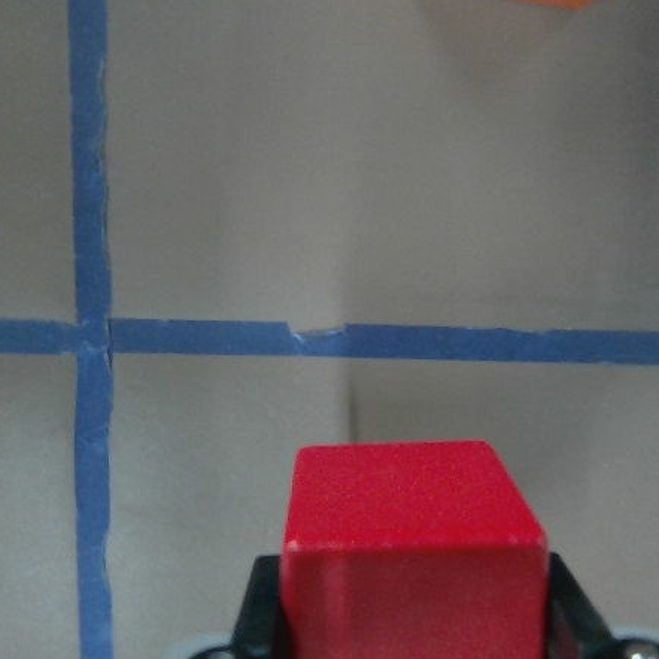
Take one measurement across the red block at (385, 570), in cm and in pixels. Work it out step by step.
True size ≈ 4.9 cm
Edges: (281, 570), (546, 570)
Size in pixels = 546 − 281 = 265 px
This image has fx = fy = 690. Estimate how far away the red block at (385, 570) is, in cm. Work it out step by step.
Distance from the camera = focal length × true size / size in pixels = 690 × 4.9 / 265 = 12.8 cm
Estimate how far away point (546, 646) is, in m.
0.14
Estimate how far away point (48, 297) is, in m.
0.19
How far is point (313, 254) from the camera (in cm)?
19.3
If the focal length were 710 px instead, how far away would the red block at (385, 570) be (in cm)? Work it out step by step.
Distance from the camera = focal length × true size / size in pixels = 710 × 4.9 / 265 = 13.1 cm
